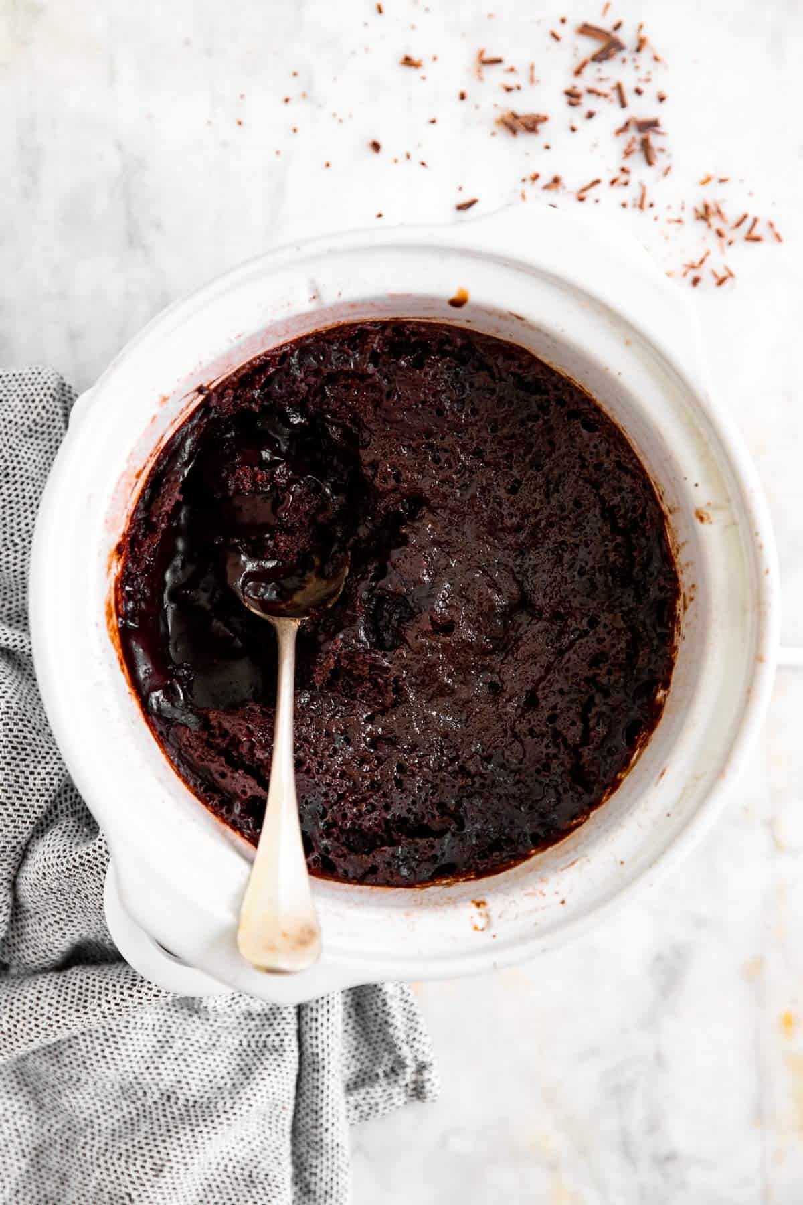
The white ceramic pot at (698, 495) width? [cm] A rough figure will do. Roughly 25 cm.
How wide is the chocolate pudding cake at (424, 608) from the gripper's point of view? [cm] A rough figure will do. That'd be about 20 cm.
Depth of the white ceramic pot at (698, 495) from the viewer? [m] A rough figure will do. 0.53 m, roughly.
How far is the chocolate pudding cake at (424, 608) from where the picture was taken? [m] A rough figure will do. 0.56 m.
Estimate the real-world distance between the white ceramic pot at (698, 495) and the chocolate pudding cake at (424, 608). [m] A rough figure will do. Roughly 0.10 m in a straight line.
